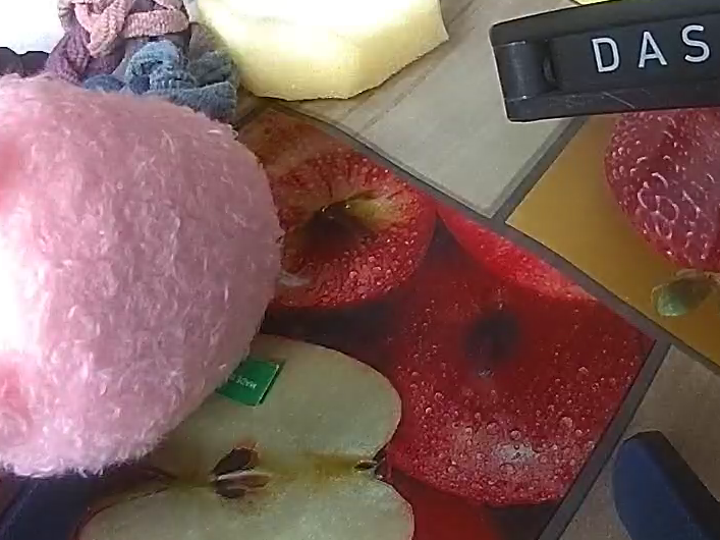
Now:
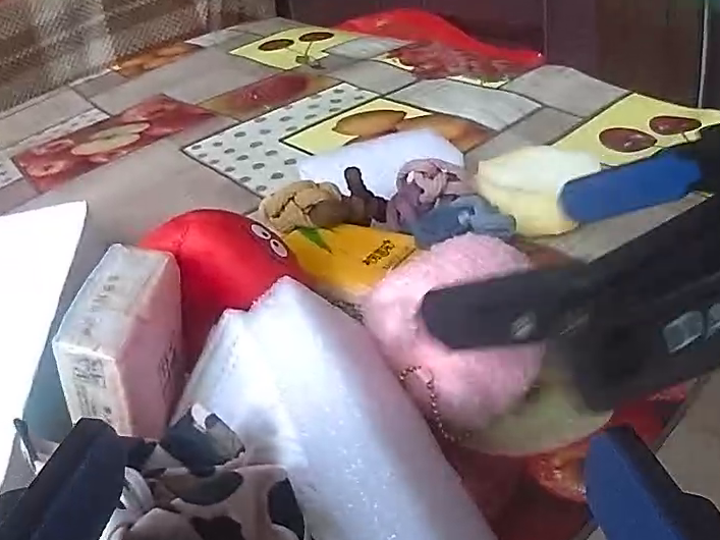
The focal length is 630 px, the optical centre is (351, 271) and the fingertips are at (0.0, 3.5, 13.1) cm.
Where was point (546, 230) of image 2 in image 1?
[320, 90]
